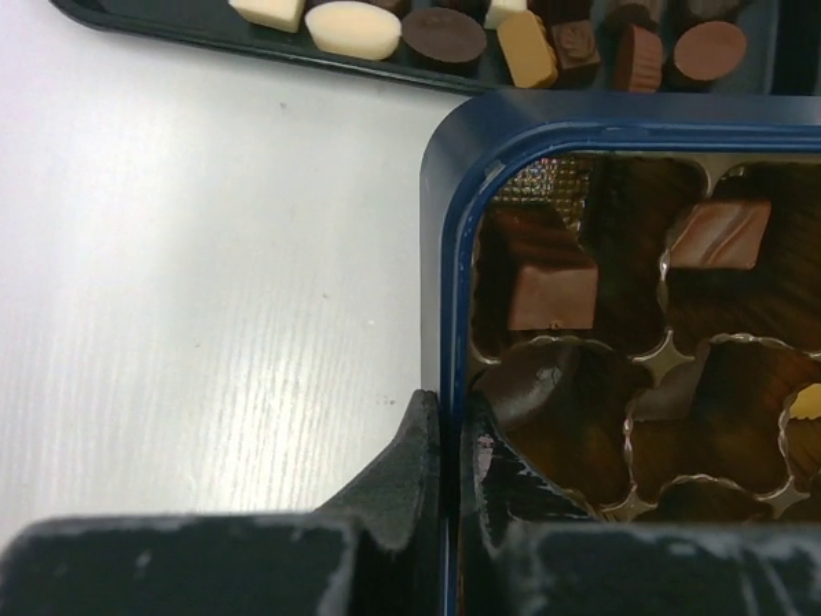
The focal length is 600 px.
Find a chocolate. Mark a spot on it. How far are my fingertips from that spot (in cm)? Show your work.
Where the fingertips would meet: pixel (454, 406), depth ≈ 14.9 cm
Chocolate: pixel (713, 239), depth ≈ 14.7 cm
Forward = object depth − fingertip depth = 14.7 − 14.9 = -0.2 cm
Right of the fingertips ≈ 6.4 cm
Down from the fingertips ≈ -4.1 cm
Total distance = √(forward² + right² + down²) = √((-0.2)² + 6.4² + (-4.1)²) = 7.6 cm
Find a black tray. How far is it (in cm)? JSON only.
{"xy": [790, 26], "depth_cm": 27.4}
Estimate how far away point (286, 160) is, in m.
0.258
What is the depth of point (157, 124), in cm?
25.5
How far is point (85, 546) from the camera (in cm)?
3.3
